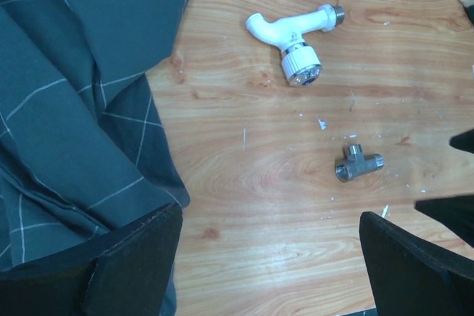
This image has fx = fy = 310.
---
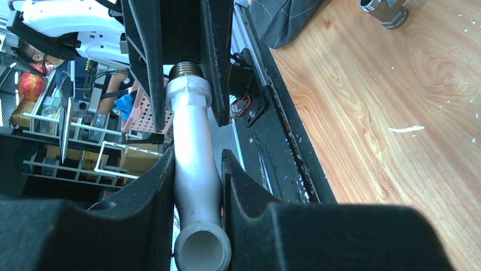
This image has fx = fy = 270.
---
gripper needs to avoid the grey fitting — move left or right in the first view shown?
Left.

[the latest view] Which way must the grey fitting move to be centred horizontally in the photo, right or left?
Left.

